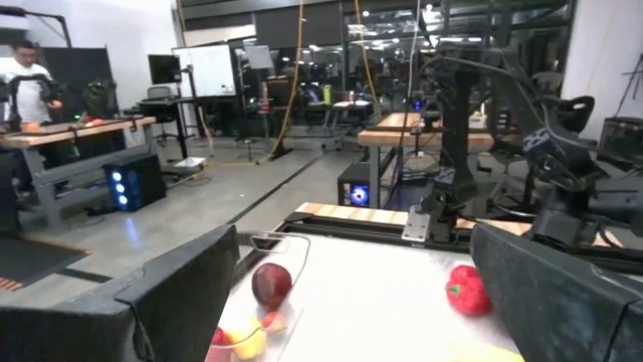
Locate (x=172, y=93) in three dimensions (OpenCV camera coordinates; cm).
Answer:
(-176.0, -105.0, 373.3)

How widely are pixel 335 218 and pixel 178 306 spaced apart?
0.780 m

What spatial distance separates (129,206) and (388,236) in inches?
118.45

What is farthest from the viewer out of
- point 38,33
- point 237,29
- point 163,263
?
point 237,29

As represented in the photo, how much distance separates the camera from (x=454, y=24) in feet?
13.124

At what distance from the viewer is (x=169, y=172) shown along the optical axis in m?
3.749

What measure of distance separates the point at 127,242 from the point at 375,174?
1933 mm

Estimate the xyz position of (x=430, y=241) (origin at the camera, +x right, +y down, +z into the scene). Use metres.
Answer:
(0.228, 0.125, 0.702)

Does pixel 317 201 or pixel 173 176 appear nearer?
pixel 317 201

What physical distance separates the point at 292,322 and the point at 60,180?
3.055m

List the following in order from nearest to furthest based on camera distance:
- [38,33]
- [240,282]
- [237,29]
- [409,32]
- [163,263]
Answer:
[163,263], [240,282], [38,33], [409,32], [237,29]

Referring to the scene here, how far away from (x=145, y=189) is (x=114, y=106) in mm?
1018

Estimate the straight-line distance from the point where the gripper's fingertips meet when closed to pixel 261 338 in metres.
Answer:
0.385

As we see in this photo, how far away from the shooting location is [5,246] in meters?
2.466

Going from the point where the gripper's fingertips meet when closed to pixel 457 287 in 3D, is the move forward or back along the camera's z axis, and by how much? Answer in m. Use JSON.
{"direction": "forward", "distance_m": 0.398}

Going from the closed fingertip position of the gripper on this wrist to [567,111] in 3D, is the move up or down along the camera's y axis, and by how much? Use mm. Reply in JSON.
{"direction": "up", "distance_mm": 417}

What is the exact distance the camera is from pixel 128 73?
4236 millimetres

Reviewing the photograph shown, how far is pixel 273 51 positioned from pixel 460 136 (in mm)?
4553

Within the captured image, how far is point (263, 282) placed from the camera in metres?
0.517

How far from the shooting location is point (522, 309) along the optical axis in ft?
0.271

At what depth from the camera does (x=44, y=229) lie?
2726 millimetres

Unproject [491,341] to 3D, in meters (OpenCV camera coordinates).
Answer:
(0.238, 0.224, 0.460)

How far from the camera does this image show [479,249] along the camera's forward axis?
10.1 centimetres

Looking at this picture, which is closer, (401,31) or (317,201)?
(317,201)

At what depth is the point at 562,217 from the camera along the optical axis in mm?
448

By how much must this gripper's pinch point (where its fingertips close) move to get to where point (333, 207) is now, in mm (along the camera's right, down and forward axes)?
(13, 47, 805)
